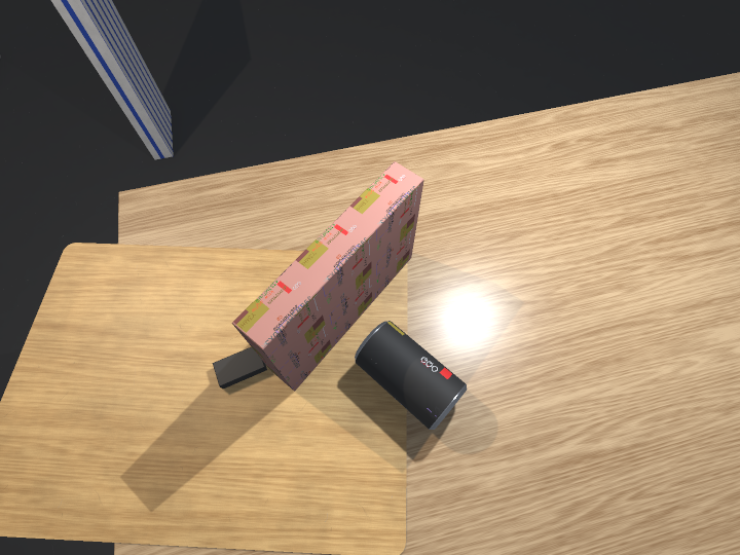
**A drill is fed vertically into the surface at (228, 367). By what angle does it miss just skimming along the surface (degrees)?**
approximately 90 degrees

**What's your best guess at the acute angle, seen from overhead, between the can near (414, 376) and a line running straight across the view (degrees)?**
approximately 42 degrees

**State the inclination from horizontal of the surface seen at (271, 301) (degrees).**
approximately 0 degrees

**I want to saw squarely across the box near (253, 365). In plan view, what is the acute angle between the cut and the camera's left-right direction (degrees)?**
approximately 66 degrees

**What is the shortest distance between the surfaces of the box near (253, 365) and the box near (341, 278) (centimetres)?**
approximately 0.6 centimetres

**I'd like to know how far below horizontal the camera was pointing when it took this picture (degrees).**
approximately 63 degrees

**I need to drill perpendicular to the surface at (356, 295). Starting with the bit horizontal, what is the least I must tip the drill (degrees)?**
approximately 0 degrees

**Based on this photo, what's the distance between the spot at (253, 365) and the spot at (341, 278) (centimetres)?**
approximately 18.6 centimetres

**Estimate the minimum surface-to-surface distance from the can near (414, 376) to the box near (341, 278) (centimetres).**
approximately 3.7 centimetres

